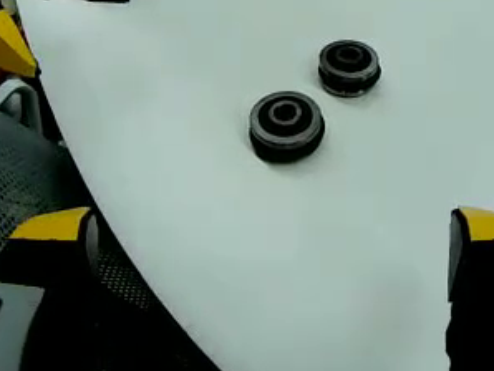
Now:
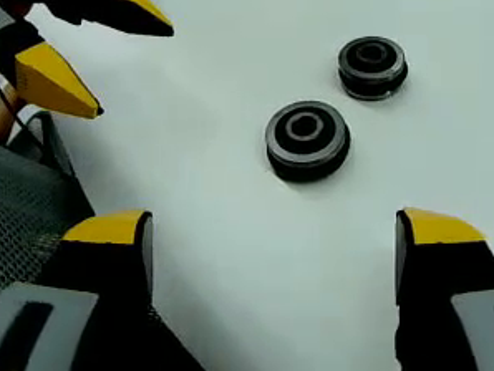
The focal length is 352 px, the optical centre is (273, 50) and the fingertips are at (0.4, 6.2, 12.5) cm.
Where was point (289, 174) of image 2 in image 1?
[267, 154]
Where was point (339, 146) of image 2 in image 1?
[315, 133]
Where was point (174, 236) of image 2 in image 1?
[156, 202]
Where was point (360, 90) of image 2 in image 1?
[336, 86]
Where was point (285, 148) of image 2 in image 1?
[267, 130]
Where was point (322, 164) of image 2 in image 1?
[298, 147]
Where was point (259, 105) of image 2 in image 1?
[242, 91]
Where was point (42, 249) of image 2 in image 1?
[29, 205]
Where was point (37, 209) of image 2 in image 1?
[26, 169]
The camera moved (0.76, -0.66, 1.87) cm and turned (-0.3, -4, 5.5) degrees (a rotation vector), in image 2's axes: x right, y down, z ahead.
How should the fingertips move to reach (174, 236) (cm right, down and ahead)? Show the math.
In image 1: (156, 202)
Lens distortion: too large to triangulate
Depth ~ 15.7 cm
Right of the camera ~ -5.0 cm
Down from the camera ~ 9.5 cm
From the fingertips = (right, down, depth) - fingertips = (-5.0, 9.5, 15.7) - (0.4, 6.2, 12.5) = (-5.4, 3.3, 3.2) cm
Between the fingers? no
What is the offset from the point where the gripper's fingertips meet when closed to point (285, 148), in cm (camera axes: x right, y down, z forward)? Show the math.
In image 1: (267, 130)
Lens distortion: small
Corrected for the turn = (267, 130) rotated by (0.3, 4, -5.5) degrees = (299, 127)
Parallax in y = 127 - 148 = -21 px
Pixels from centre = 127 - 50 = 77 px
Depth = (focal length * move down - pixels from centre * move ahead) / parallax = (352 * (-0.66) - 77 * 1.87) / (-21) = (-232.32 - 143.99) / (-21) = -376.31 / (-21) = 17.9 cm
Right of the camera = (x - centre x) * depth / focal length = (285 - 273) * 17.9 / 352 = 0.6 cm
Down from the camera = (y - centre y) * depth / focal length = (148 - 50) * 17.9 / 352 = 5.0 cm
From the fingertips = (right, down, depth) - fingertips = (0.6, 5.0, 17.9) - (0.4, 6.2, 12.5) = (0.2, -1.2, 5.4) cm
Between the fingers? no
